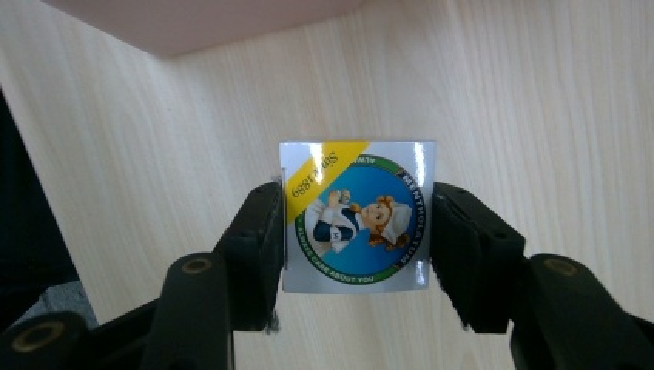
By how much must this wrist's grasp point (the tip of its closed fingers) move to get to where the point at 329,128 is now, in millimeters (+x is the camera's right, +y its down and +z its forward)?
(-7, -44, 111)

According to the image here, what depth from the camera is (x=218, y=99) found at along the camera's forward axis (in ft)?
0.704

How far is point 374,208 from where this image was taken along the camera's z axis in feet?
0.288

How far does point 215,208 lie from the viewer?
0.226 meters

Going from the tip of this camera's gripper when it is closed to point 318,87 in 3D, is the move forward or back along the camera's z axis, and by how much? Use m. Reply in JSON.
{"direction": "forward", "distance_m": 0.106}

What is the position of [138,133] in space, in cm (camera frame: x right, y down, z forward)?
(-12.1, -3.3, 21.4)

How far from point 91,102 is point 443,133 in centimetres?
22.9

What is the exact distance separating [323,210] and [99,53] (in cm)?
20.1

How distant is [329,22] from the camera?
0.212m

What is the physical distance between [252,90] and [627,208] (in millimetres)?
288

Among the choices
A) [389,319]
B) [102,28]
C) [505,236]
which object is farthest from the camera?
[389,319]

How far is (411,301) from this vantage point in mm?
249

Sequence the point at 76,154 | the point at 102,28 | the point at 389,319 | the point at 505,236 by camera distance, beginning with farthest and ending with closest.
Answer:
1. the point at 389,319
2. the point at 76,154
3. the point at 102,28
4. the point at 505,236

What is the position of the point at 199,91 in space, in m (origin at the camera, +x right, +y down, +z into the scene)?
(-0.081, -0.059, 0.213)

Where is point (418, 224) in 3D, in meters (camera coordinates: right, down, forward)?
(0.025, 0.011, 0.090)

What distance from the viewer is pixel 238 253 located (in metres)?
0.071

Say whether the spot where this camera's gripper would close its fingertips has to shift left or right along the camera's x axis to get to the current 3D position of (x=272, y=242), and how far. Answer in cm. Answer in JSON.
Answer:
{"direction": "left", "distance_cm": 2.2}

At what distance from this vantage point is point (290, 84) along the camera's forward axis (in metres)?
0.217

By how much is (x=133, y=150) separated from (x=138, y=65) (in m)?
0.053

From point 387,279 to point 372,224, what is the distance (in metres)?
0.016

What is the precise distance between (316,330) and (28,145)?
0.227 metres

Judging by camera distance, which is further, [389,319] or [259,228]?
[389,319]

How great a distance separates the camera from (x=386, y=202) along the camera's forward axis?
0.088 m

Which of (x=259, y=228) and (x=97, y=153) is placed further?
(x=97, y=153)

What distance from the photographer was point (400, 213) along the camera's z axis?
89mm

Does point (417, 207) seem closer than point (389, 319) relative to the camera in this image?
Yes

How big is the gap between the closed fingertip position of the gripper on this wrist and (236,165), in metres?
0.131
